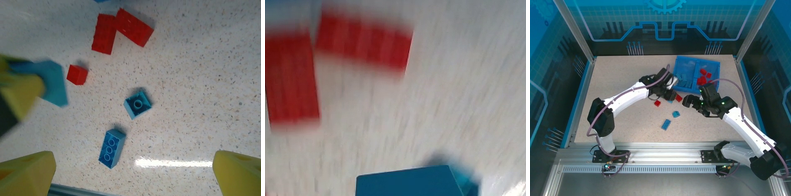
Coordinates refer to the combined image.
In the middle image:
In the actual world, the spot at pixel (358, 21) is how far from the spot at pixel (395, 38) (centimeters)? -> 2.8 cm
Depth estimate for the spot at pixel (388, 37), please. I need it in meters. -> 0.226 m
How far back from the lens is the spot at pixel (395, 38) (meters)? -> 0.229 m
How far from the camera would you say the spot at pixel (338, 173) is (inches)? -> 9.1 in
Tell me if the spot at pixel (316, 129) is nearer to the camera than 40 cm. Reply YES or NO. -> YES
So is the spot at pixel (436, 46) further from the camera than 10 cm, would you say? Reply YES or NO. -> YES
